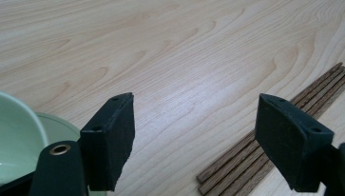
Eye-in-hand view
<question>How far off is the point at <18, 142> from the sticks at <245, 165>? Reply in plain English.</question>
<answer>Straight-line distance, the sticks at <245, 165> to the point at <18, 142>: 0.175 m.</answer>
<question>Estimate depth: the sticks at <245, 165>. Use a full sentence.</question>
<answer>The depth at the sticks at <245, 165> is 0.178 m.</answer>
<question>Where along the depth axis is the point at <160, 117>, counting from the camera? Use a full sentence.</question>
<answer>From the lens, the point at <160, 117> is about 0.201 m away.</answer>
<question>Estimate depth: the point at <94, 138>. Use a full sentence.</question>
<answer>The depth at the point at <94, 138> is 0.069 m.</answer>
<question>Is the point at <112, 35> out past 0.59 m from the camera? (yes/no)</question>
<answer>No</answer>
